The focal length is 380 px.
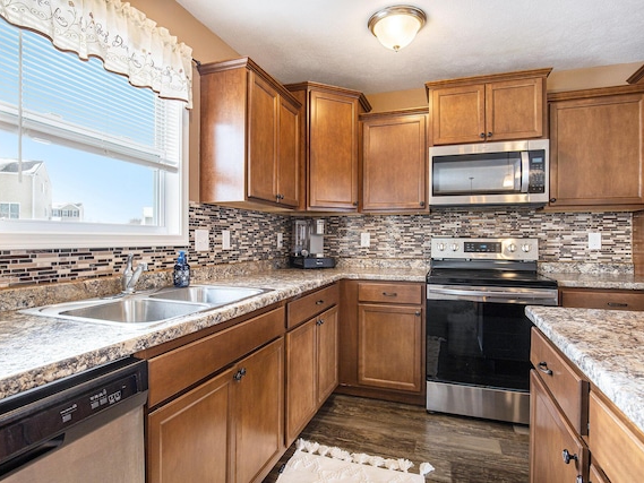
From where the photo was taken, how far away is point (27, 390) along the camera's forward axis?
0.70 m

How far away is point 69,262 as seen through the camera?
1471 millimetres

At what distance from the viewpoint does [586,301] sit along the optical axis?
2.32m

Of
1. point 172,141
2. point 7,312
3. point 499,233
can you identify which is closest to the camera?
point 7,312

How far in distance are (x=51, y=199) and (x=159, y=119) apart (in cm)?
76

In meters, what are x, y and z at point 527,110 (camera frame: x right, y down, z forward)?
(1.39, -0.89, 2.59)

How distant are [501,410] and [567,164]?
67.2 inches

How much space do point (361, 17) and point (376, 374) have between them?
231 cm

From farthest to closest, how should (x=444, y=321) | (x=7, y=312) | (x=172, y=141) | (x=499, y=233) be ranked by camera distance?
(x=499, y=233), (x=444, y=321), (x=172, y=141), (x=7, y=312)

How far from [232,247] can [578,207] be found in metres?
2.41

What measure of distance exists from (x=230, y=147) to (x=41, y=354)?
61.9 inches

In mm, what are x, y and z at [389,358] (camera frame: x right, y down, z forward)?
(479, 826, 2676)

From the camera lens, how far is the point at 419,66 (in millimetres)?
2807

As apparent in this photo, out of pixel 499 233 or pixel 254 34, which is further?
pixel 499 233

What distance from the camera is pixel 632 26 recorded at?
229cm

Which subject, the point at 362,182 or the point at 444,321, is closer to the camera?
the point at 444,321

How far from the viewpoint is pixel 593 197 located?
8.56ft

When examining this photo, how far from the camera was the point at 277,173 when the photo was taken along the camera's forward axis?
8.11ft

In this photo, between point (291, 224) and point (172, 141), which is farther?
point (291, 224)

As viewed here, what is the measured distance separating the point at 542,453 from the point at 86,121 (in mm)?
2141

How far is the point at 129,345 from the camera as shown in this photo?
2.98 feet

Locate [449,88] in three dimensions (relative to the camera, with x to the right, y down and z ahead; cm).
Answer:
(92, -110, 274)

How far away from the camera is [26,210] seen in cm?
138
